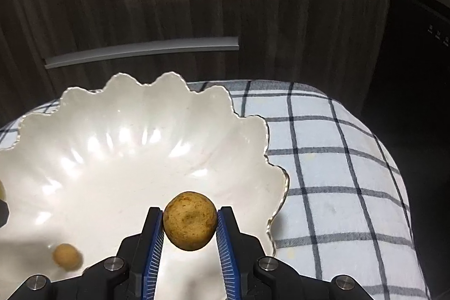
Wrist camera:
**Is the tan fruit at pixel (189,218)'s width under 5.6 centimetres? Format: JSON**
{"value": true}

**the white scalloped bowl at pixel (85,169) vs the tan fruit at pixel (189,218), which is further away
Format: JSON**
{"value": "white scalloped bowl"}

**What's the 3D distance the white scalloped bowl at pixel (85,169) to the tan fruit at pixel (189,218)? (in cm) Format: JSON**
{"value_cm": 20.7}

